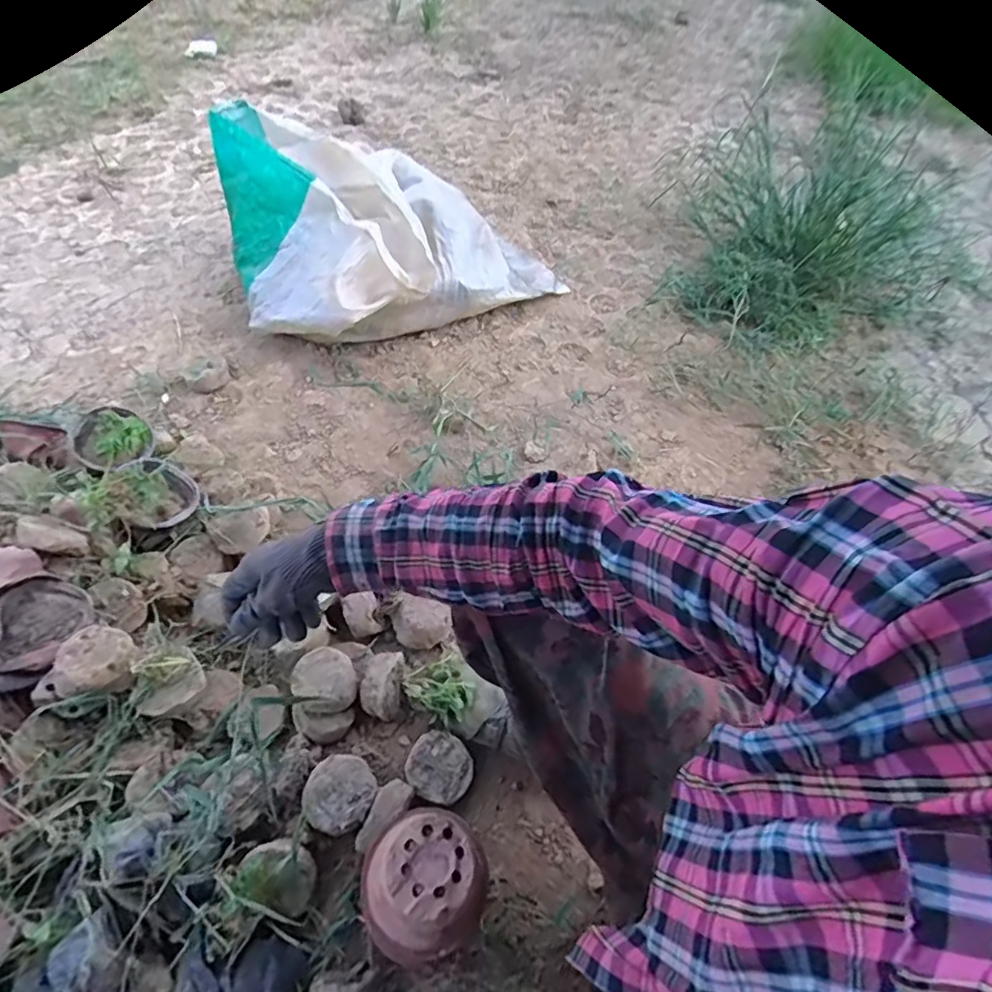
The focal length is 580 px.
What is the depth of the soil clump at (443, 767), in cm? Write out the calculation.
Endpoints: (438, 730), (438, 805)
Real size ≈ 8.8 cm
Size in pixels = 805 − 730 = 75 px
Distance from the camera = focal length × real size / size in pixels = 580 × 8.8 / 75 = 68.1 cm
